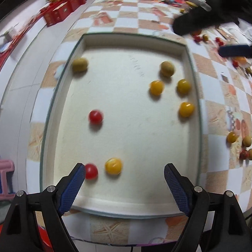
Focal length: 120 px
How far from the camera would you say the yellow tomato located at (113,166) is?
~139 millimeters
please estimate depth for the shallow white tray located at (136,129)
~167 millimeters
Depth estimate for the tan fruit located at (167,68), please.
~169 millimeters
Is it the case that the spot at pixel (40,123) lies farther from the camera than the spot at pixel (50,117)?
yes
